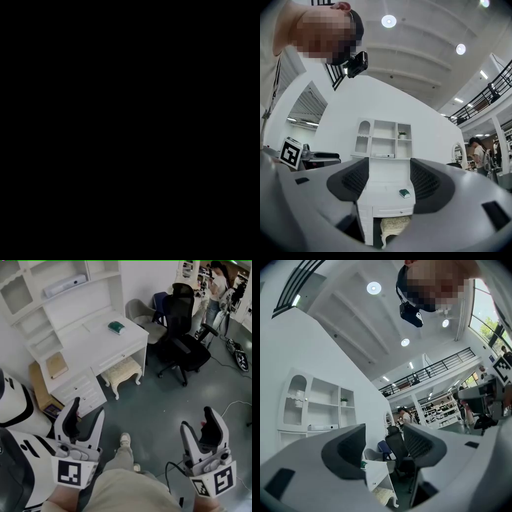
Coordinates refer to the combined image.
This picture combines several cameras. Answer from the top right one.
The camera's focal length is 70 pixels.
**Question:** Estimate depth: the point at (437, 127). Reply in plain English.
**Answer:** Depth: 1.80 meters.

**Question:** What's the distance to the point at (339, 152) from the camera position? Reply in plain English.
**Answer:** It's 1.31 meters away.

**Question:** Taking the point at (402, 106) as the closer one, how much farther is the point at (389, 75)? Reply in plain English.
**Answer:** Something like 2.68 meters.

**Question:** The point at (402, 106) from the point at (391, 150), distance? Reply in plain English.
**Answer:** Around 1.20 meters, point to point.

